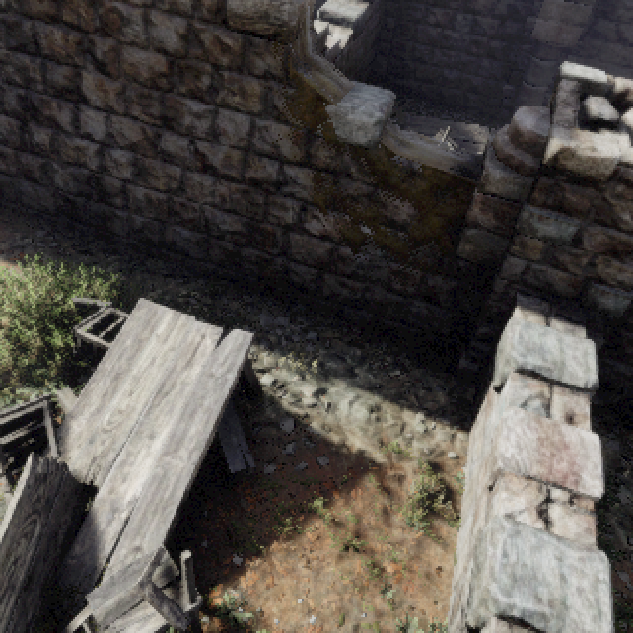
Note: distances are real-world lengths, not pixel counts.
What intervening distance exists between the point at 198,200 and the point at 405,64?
952 centimetres

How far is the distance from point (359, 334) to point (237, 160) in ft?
9.11

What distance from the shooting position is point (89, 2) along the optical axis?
6.63 metres

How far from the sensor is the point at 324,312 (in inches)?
339

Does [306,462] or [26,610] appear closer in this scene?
[26,610]

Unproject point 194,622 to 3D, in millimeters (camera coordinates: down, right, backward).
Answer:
(2259, -918, -5124)

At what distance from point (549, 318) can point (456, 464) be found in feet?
6.20

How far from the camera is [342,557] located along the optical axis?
613cm

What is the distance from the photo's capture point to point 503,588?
14.7 ft

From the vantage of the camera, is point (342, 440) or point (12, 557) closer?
point (12, 557)

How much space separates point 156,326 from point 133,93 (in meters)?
2.81

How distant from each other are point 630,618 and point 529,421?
2.21 m

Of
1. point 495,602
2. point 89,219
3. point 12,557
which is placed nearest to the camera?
point 495,602

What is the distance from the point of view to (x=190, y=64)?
6753 millimetres

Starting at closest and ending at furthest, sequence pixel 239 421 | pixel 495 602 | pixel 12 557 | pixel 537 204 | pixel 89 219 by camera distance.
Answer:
pixel 495 602 → pixel 12 557 → pixel 537 204 → pixel 239 421 → pixel 89 219

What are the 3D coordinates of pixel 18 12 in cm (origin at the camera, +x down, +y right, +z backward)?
(-355, -347, -699)

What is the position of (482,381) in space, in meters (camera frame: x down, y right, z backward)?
(0.73, 1.97, -7.64)

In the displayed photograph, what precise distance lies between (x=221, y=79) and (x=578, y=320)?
466 cm

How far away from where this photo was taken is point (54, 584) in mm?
5470

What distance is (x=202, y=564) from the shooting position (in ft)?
19.2

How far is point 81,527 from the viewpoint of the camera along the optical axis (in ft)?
18.7

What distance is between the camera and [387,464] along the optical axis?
22.9 ft
